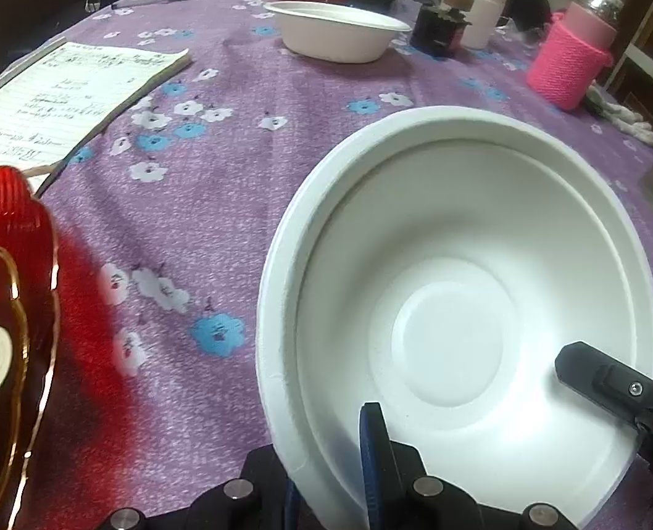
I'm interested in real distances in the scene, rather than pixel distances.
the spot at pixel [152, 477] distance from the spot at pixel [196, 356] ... 49 mm
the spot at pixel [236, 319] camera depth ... 152 mm
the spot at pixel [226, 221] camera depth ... 183 mm
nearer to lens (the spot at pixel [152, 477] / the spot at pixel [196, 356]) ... the spot at pixel [152, 477]
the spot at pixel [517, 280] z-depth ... 145 mm
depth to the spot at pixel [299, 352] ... 102 mm
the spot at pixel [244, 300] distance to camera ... 158 mm
